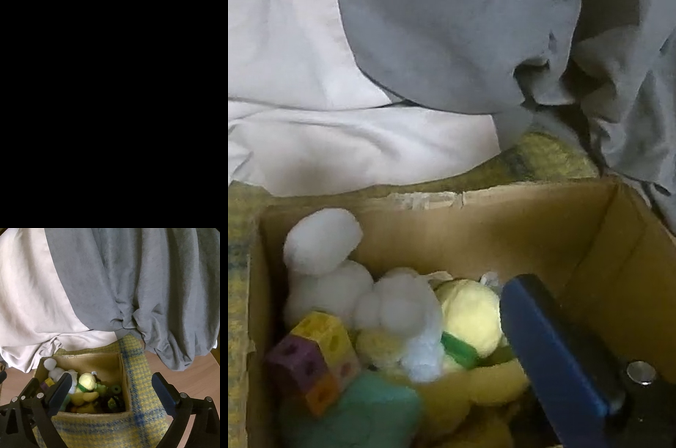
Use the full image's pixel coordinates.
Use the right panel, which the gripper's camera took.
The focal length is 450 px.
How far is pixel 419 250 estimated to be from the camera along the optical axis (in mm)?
278

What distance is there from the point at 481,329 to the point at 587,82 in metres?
0.307

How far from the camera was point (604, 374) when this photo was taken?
3.23 inches

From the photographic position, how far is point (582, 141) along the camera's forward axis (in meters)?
0.552

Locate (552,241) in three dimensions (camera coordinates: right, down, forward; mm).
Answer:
(71, 14, 313)

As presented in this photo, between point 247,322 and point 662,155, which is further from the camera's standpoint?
point 662,155

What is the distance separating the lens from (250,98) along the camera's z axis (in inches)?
14.01

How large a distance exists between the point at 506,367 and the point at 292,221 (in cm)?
15.8

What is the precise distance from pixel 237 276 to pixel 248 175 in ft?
0.393

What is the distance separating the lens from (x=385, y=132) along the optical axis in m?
0.445

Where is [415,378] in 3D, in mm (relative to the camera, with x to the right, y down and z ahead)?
(-16, 88, 247)

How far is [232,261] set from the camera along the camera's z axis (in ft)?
1.220

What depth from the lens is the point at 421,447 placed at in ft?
0.837

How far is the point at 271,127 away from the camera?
40.0 cm

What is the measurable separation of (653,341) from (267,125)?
14.80 inches

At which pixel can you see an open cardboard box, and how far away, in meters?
[645, 284], 0.273 meters

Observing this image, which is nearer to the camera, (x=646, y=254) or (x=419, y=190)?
(x=646, y=254)

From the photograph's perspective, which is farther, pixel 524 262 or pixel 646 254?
pixel 524 262
